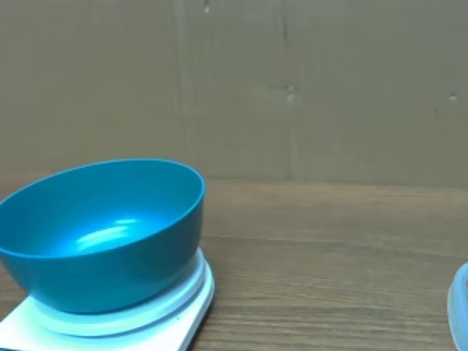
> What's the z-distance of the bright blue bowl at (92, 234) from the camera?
roughly 45.0cm
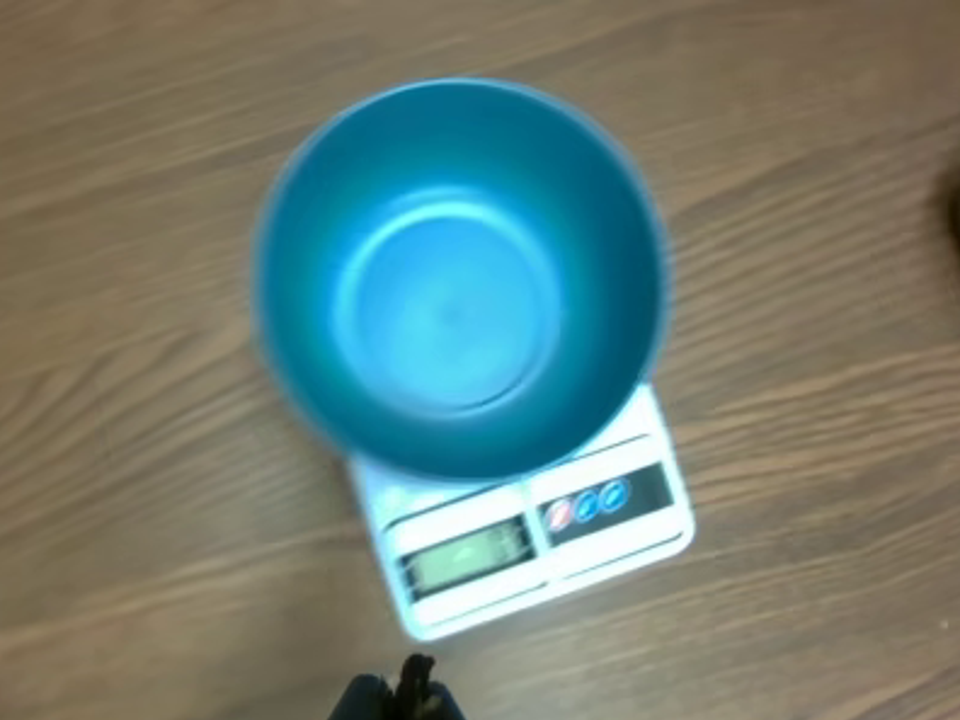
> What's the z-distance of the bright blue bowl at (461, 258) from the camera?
roughly 38.5cm
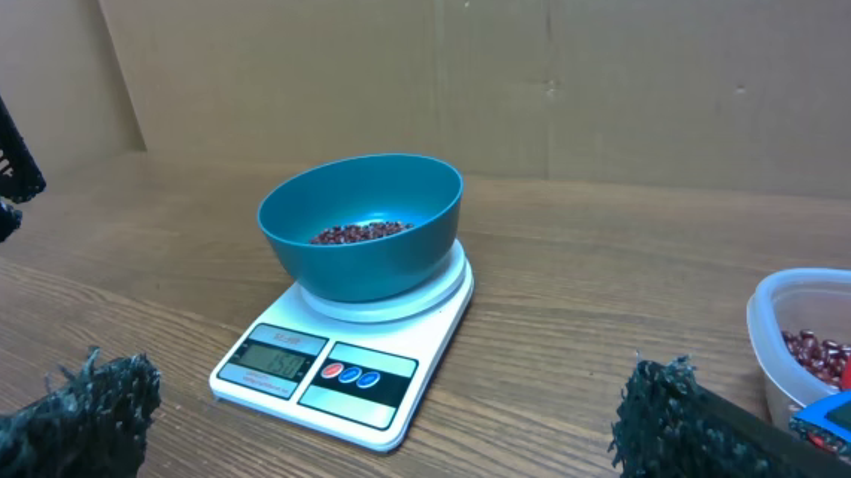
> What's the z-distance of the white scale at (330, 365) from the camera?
roughly 34.0cm
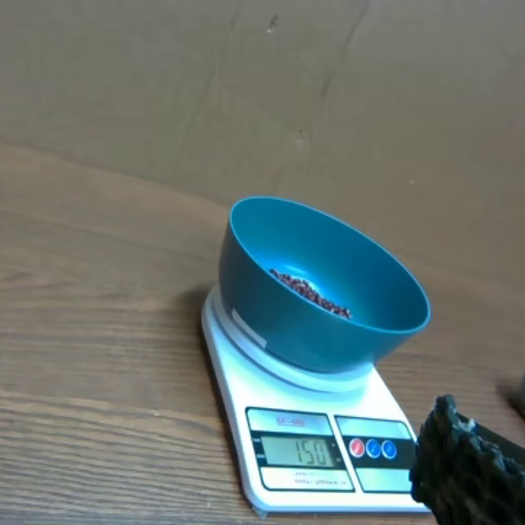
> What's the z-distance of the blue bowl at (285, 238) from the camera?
roughly 43.6cm
